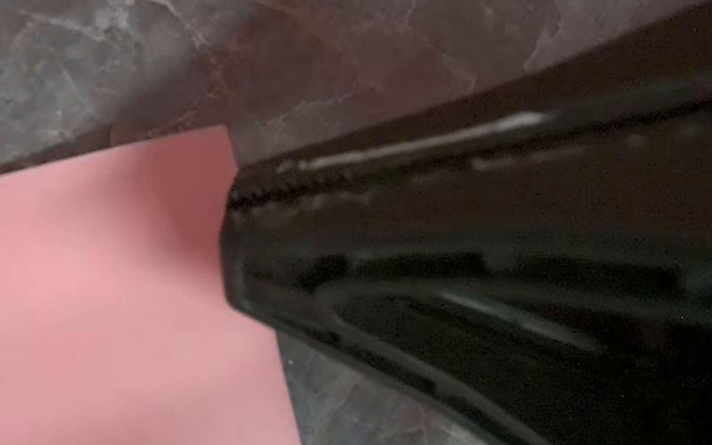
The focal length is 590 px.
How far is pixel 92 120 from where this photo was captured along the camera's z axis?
0.364ft

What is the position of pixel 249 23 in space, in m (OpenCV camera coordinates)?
(-0.026, -0.044, 0.143)

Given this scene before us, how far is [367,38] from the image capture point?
0.540 feet

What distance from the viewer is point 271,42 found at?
0.146 metres

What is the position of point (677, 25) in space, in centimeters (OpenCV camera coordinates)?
(3.0, -1.8, 7.3)

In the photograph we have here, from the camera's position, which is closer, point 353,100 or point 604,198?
point 604,198

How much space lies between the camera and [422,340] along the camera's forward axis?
8.3 cm

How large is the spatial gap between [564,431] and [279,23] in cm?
10.4

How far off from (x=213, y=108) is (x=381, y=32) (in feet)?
0.189

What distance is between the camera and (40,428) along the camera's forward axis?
87 mm

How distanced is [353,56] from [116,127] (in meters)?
0.068

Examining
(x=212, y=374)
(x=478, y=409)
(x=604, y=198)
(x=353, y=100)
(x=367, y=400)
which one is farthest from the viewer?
(x=353, y=100)

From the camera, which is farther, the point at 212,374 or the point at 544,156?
the point at 212,374

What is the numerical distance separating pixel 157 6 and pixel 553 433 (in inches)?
4.21

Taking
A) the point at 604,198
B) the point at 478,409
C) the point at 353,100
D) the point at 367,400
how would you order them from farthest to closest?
the point at 353,100
the point at 367,400
the point at 478,409
the point at 604,198

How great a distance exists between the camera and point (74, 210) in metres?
0.102

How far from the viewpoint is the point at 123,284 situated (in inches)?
4.07

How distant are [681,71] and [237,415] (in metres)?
0.080

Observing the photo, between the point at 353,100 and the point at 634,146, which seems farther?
the point at 353,100

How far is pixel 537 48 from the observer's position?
20.5cm

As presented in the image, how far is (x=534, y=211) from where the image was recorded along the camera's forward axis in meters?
0.062

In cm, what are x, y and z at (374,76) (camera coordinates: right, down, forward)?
(0.2, -3.4, 16.2)
